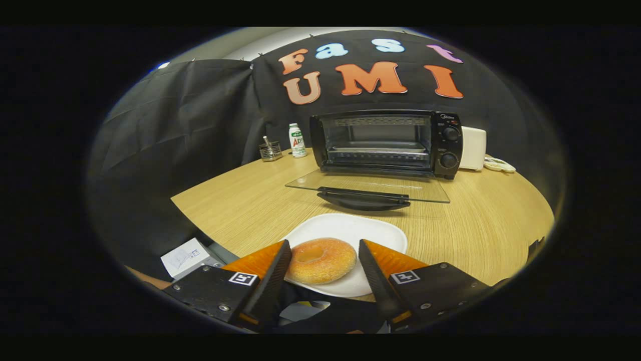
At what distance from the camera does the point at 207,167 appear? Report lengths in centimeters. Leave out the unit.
88

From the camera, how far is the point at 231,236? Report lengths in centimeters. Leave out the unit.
26

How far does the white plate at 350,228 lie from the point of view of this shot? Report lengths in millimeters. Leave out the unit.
225

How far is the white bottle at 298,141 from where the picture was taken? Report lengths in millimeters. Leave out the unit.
701

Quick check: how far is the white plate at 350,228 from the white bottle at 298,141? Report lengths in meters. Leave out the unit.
0.59

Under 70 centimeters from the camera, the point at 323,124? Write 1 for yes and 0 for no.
1

